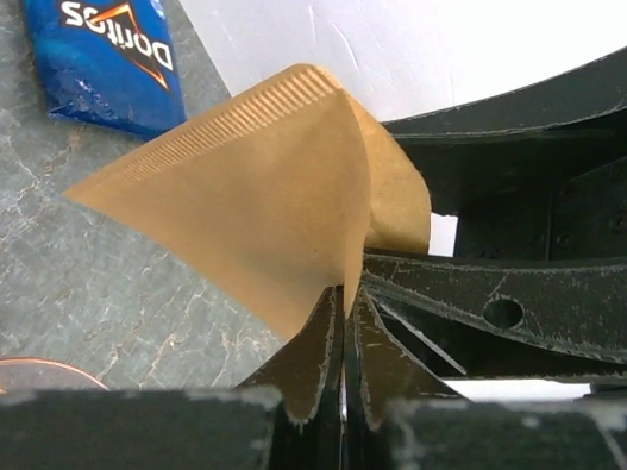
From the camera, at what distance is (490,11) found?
60.1cm

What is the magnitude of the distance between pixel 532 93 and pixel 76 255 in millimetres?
433

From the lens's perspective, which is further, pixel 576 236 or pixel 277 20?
pixel 277 20

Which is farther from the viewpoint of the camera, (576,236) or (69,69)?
(69,69)

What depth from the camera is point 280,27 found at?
2.333ft

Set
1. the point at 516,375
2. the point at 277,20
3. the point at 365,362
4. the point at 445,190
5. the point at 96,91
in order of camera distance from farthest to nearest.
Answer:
the point at 277,20
the point at 96,91
the point at 445,190
the point at 516,375
the point at 365,362

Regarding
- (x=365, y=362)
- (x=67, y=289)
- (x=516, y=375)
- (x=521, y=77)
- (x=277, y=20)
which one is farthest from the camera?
(x=277, y=20)

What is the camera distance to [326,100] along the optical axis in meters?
0.124

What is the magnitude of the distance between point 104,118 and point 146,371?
24.2cm

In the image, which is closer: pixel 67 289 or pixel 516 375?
pixel 516 375

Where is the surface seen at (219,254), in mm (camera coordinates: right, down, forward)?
(-30, 6, 171)

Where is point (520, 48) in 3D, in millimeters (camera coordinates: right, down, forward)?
(252, -228, 605)

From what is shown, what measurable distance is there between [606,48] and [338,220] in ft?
1.923

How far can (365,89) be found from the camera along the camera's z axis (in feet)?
2.306

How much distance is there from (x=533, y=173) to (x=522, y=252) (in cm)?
2.6

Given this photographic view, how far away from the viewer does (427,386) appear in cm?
7.7

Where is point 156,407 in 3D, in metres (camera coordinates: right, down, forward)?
(-0.010, 0.011, 0.034)

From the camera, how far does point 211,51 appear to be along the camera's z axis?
2.369 ft

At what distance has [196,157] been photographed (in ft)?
0.485

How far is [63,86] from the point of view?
0.467 meters

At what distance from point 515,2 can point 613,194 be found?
0.546 metres

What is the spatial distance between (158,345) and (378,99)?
0.424 metres

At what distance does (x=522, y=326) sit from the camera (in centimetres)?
11.9
